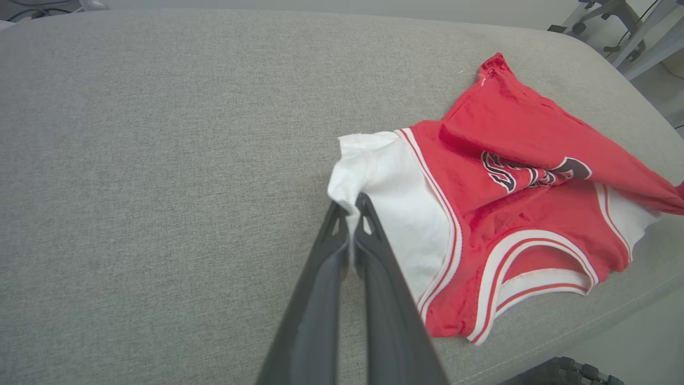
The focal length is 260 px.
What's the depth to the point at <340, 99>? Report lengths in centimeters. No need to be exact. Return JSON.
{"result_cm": 28}
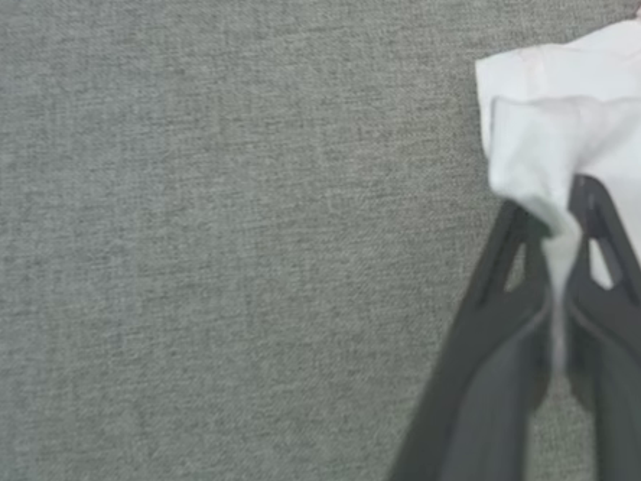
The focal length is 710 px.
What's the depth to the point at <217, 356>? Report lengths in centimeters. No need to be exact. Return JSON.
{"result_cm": 18}
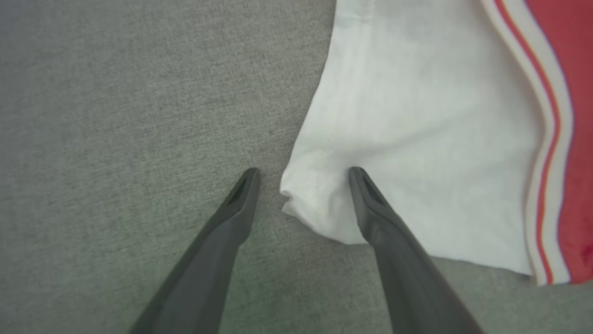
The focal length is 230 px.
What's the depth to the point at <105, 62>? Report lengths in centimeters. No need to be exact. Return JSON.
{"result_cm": 10}
